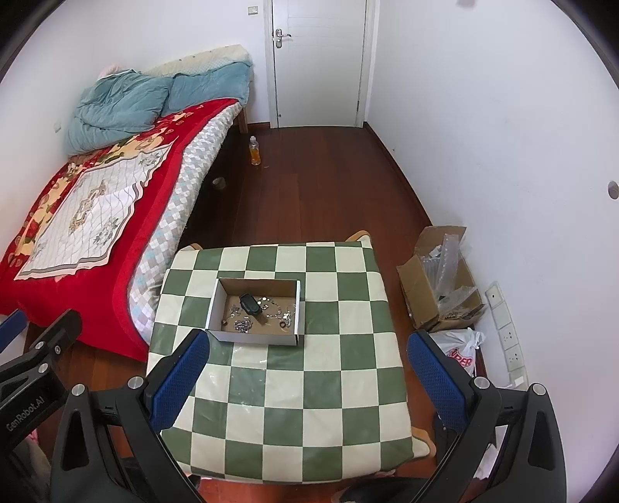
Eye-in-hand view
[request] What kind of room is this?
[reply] It looks like a bedroom with a dark reddish-brown floor and white walls.
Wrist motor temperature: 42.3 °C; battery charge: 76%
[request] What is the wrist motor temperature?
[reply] The wrist motor temperature is 42.3 °C.
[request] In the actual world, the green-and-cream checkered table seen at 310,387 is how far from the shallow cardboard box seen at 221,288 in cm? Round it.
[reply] 28 centimetres
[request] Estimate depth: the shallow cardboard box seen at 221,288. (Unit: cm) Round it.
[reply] 50 centimetres
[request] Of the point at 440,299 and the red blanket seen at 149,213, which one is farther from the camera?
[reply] The point at 440,299
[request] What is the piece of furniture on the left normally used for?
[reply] Sleeping or resting
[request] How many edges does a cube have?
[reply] A cube has 12 edges.
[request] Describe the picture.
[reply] A robot gripper looks down over a checkered table holding an open box of small shiny items, with a bed, a closed white door and a cardboard box in the room around it.
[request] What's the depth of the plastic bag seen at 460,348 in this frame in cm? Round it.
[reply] 64 centimetres
